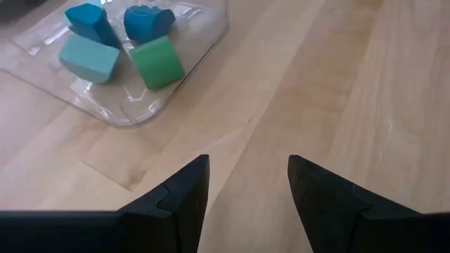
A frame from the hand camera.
<question>Horizontally in the camera view, the space between the small blue block at x=86, y=16 and the green block at x=155, y=58 lies on which side of the green block at x=155, y=58, right or left?</question>
<answer>left</answer>
<question>If the photo were cut vertically halfway between the small blue block at x=86, y=16 and the green block at x=155, y=58, would the green block at x=155, y=58 be on the right or left piece?</question>
<answer>right</answer>
